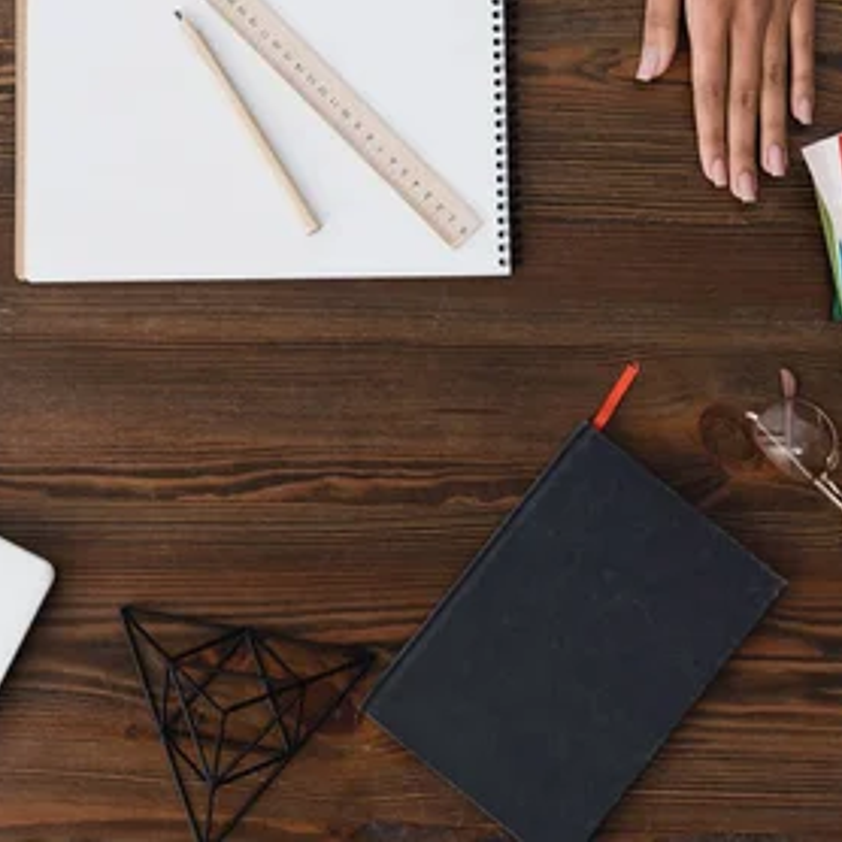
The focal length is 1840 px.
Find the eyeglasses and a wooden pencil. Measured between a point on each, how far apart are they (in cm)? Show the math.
Eyeglasses: pixel (816, 461), depth ≈ 112.7 cm
Wooden pencil: pixel (252, 125), depth ≈ 113.9 cm
Gap across the image ≈ 40.2 cm
Depth gap = 113.9 - 112.7 = 1.2 cm
Total distance = sqrt(gap across the image^2 + depth gap^2) = sqrt(40.2^2 + 1.2^2) = 40.2 cm
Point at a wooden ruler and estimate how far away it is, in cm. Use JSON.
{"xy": [322, 89], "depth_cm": 114.9}
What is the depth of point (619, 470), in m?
1.121
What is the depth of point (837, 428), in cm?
113.3
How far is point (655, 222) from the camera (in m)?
1.150
